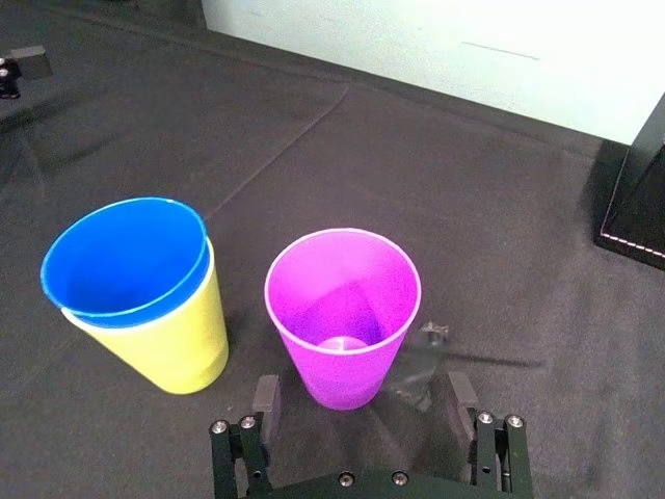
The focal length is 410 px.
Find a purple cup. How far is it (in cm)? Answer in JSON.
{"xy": [343, 288], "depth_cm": 21.2}
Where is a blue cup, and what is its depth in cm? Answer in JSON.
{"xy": [130, 262], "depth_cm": 19.8}
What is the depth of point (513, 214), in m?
0.316
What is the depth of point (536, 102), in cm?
65.1
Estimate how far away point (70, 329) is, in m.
0.249
